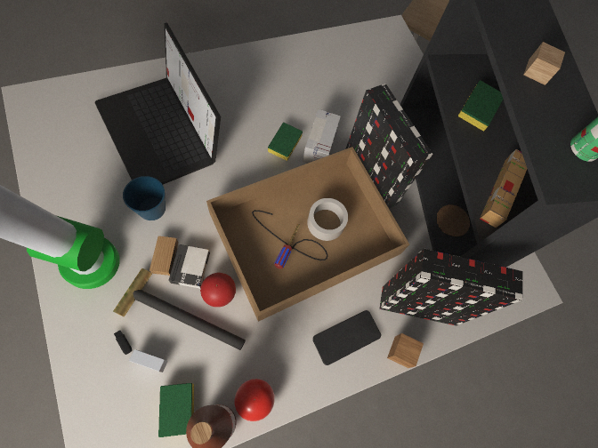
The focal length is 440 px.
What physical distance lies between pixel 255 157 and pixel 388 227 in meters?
0.401

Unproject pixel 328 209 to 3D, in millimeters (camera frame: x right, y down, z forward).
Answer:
(79, -38, 1143)

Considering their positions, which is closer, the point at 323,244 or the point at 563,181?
the point at 563,181

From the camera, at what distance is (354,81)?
4.332ft

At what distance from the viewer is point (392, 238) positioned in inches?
43.75

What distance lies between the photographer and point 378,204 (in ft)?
3.646

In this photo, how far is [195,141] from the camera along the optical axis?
46.36 inches

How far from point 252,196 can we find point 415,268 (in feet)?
1.563

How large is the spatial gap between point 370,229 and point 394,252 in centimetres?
10.8

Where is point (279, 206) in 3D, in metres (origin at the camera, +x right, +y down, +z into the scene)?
(-0.049, -0.045, 1.139)

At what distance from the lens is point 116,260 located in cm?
102.3

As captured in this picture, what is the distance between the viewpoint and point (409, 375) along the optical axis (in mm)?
1635

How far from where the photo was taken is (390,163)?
1.005m

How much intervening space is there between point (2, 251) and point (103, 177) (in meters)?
0.848

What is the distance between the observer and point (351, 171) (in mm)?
1196

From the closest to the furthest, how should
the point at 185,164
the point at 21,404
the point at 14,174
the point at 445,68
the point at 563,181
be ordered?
the point at 563,181 < the point at 445,68 < the point at 185,164 < the point at 21,404 < the point at 14,174

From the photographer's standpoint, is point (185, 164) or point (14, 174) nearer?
point (185, 164)
